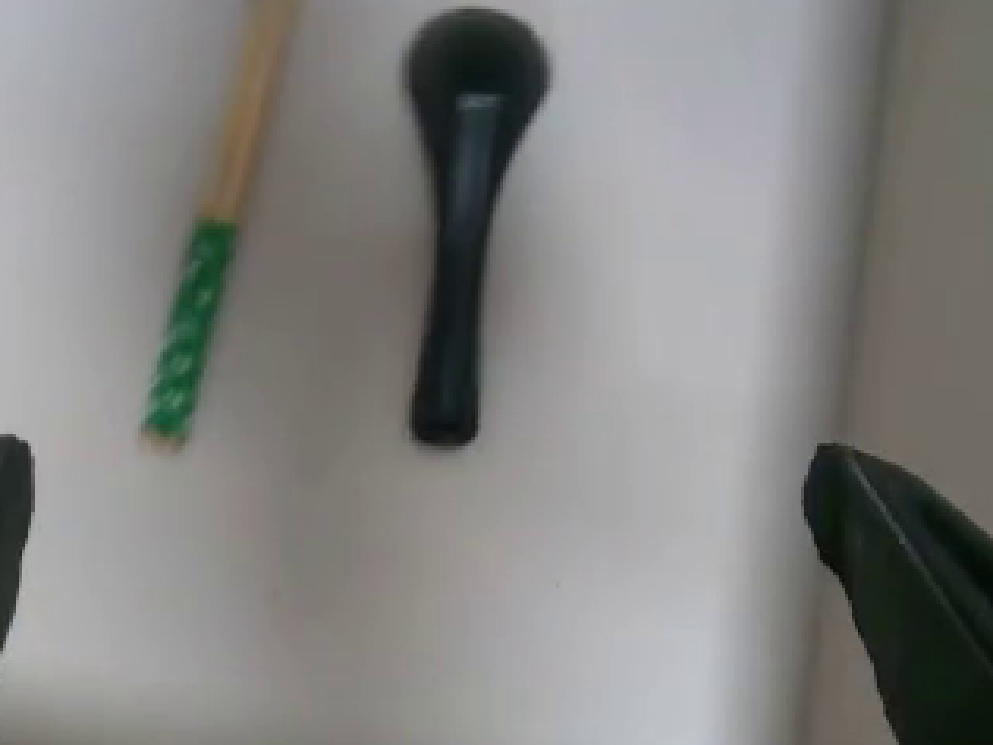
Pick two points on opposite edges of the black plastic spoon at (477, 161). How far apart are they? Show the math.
Real size ≈ 14.1 cm
Opposite edges: (477, 11), (477, 432)
Apparent size = 432 - 11 = 421 px
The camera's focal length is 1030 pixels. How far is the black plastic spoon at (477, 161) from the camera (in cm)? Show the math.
Depth = focal length × real size / apparent size = 1030 × 14.1 / 421 = 34.5 cm
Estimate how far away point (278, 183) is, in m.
0.342
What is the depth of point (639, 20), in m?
0.349
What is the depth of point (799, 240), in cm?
34.1
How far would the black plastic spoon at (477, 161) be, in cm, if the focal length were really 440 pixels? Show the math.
Depth = focal length × real size / apparent size = 440 × 14.1 / 421 = 14.7 cm
